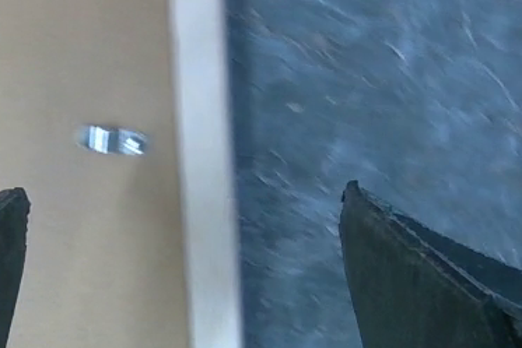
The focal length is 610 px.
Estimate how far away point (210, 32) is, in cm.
19.7
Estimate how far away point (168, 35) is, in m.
0.20
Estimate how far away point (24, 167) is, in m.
0.21
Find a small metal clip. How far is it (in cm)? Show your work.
Pixel: (107, 139)
Edges: (77, 136), (147, 144)
Apparent size = √((147 − 77)² + (144 − 136)²) = 70 px
Real size ≈ 2.4 cm
Depth = focal length × real size / apparent size = 610 × 2.4 / 70 = 20.9 cm
